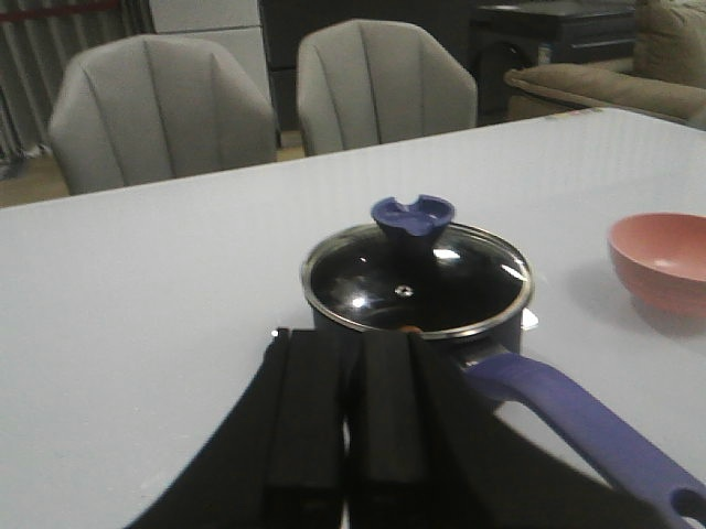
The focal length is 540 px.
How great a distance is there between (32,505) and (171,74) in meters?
1.126

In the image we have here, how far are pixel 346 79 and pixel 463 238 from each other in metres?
1.039

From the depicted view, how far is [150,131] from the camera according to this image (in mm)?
1298

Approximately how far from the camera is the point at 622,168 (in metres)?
0.826

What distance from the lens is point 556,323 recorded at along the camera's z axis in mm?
483

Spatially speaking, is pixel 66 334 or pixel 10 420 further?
pixel 66 334

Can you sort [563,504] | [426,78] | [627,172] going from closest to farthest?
[563,504] → [627,172] → [426,78]

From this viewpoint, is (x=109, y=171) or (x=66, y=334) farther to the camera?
(x=109, y=171)

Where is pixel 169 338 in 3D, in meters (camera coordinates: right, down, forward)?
(-0.169, 0.090, 0.497)

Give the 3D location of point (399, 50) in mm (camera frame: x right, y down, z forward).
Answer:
(120, -497, 1419)

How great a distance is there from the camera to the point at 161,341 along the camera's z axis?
49.4 cm

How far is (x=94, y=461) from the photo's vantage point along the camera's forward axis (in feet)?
1.234

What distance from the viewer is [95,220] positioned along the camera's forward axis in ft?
2.430

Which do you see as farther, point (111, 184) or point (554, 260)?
point (111, 184)

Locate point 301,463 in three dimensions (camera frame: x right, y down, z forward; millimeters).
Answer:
(-7, 31, 75)

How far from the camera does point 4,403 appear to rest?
43.1 centimetres

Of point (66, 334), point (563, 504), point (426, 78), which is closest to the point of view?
point (563, 504)

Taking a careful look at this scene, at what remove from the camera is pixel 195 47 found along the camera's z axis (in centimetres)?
129.5

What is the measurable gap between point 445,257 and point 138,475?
259mm

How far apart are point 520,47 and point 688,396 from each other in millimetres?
1993

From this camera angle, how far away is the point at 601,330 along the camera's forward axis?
47.2cm

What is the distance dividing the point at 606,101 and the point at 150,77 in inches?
49.57

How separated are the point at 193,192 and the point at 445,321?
1.902ft
